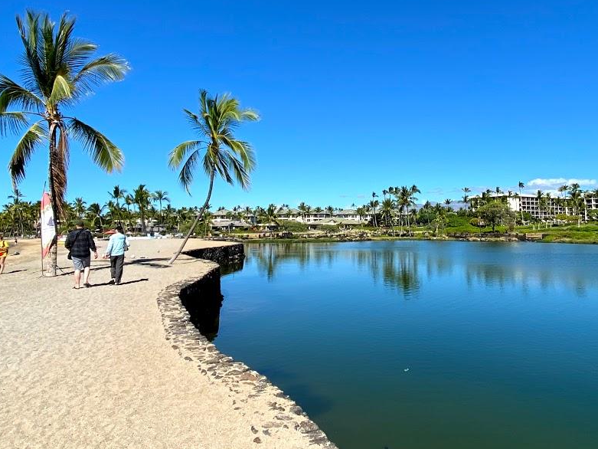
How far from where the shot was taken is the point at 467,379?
31.3 feet

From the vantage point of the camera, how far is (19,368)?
7.83m

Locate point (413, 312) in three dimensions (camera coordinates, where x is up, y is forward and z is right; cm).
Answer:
(-302, 1740, 412)

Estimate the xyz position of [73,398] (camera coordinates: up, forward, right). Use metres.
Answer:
(-2.10, 6.62, -2.70)

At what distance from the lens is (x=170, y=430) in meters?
5.66

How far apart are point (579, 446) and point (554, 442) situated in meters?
0.31

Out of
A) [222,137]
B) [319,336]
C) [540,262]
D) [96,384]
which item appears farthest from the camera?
[540,262]

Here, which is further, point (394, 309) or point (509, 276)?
point (509, 276)

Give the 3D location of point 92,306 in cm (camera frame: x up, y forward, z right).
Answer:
(-200, 1323, -502)

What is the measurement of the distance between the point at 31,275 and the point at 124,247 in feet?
22.6

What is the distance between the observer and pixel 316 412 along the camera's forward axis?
824 cm

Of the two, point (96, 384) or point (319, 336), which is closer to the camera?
point (96, 384)

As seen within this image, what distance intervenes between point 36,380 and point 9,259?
35.8m

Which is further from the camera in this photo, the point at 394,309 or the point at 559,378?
the point at 394,309

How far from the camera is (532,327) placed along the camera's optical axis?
46.3 ft

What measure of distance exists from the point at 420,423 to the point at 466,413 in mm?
869

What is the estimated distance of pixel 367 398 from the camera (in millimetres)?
8747

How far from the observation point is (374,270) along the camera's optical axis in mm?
36289

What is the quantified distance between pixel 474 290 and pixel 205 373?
1817 cm

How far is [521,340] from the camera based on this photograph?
41.1 feet

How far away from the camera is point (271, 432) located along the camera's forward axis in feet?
18.0

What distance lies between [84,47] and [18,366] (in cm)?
1338

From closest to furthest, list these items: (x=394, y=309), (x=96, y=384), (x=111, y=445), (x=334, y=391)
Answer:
(x=111, y=445)
(x=96, y=384)
(x=334, y=391)
(x=394, y=309)
